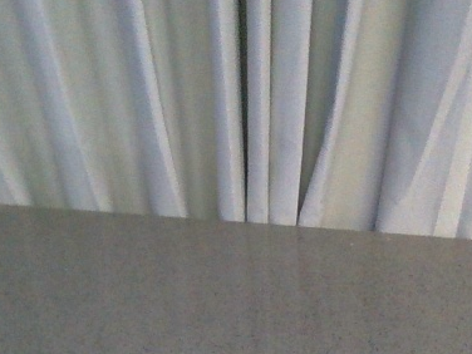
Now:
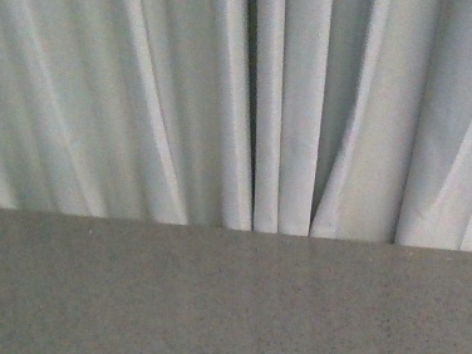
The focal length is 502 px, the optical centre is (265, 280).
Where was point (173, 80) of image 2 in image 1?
[174, 85]
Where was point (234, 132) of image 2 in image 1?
[227, 130]
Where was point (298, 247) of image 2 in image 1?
[286, 235]
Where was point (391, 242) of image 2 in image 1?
[370, 230]
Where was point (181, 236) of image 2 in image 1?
[180, 226]
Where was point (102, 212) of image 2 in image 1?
[109, 208]
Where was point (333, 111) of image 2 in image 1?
[315, 110]
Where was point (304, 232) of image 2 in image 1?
[292, 222]
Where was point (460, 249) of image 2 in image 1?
[433, 234]
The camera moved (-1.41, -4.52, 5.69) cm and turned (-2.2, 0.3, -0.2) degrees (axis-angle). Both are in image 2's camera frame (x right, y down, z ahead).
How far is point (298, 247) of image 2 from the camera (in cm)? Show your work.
Same point in image 1: (286, 235)
Lens distortion: small
Corrected for the turn = (286, 235) rotated by (2.2, -0.3, 0.2) degrees = (284, 216)
Shift in y = 216 - 247 = -31 px
Pixels from centre = 216 - 280 = -64 px
Depth = (focal length × move down - pixels from centre × move ahead) / shift = (502 × (-4.52) - (-64) × 5.69) / (-31) = (-2269.04 - (-364.16)) / (-31) = -1904.88 / (-31) = 61.4 cm
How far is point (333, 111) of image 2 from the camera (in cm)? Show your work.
Same point in image 1: (315, 110)
Lens distortion: small
Corrected for the turn = (315, 110) rotated by (2.2, -0.3, 0.2) degrees = (314, 88)
Shift in y = 88 - 111 = -23 px
Pixels from centre = 88 - 280 = -192 px
Depth = (focal length × move down - pixels from centre × move ahead) / shift = (502 × (-4.52) - (-192) × 5.69) / (-23) = (-2269.04 - (-1092.48)) / (-23) = -1176.56 / (-23) = 51.2 cm
